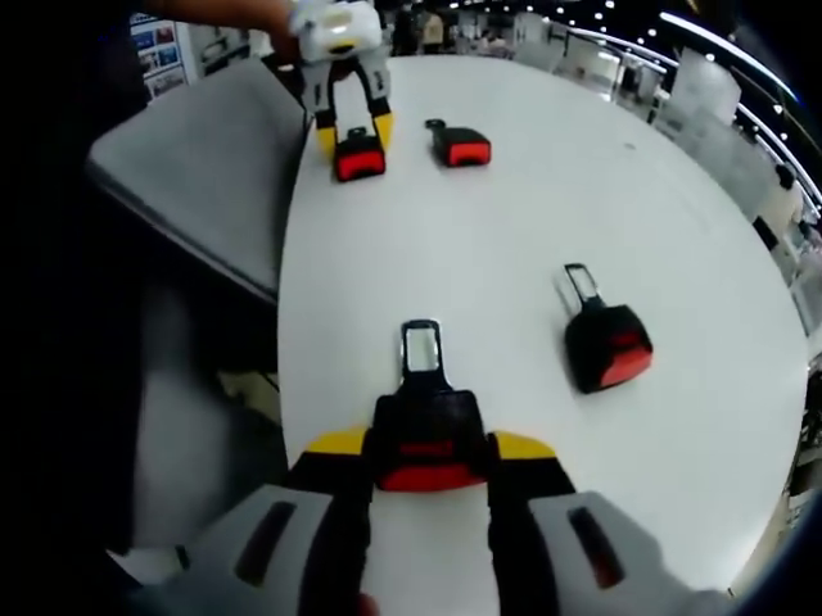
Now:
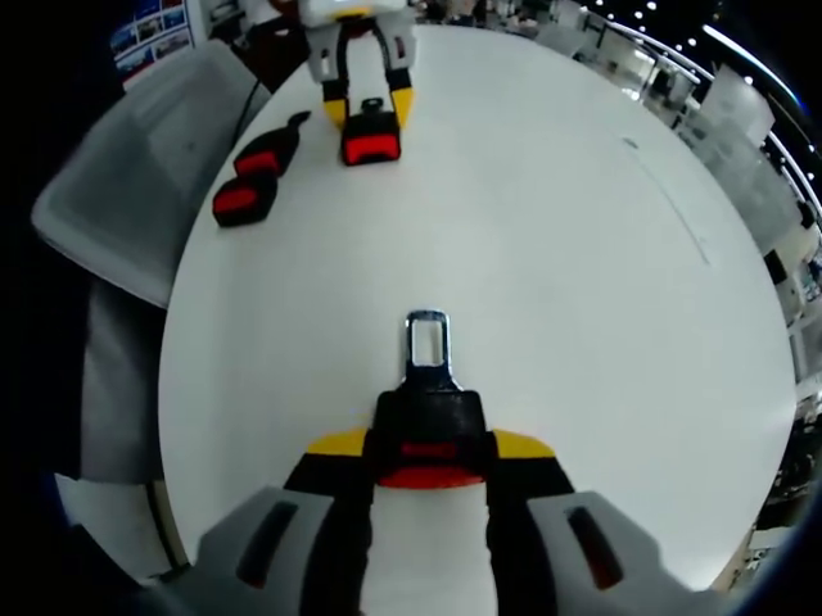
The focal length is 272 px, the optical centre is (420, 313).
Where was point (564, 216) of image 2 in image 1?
[611, 205]
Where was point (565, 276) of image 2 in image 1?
[628, 244]
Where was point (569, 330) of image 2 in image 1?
[643, 277]
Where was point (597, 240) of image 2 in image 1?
[636, 221]
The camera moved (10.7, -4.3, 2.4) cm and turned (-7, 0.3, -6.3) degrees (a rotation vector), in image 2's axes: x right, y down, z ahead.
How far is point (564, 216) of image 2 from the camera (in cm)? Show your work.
In image 1: (611, 205)
Lens distortion: too large to triangulate
Estimated depth ≈ 19.7 cm
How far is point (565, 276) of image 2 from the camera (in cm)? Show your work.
In image 1: (628, 244)
Lens distortion: too large to triangulate
Estimated depth ≈ 17.2 cm
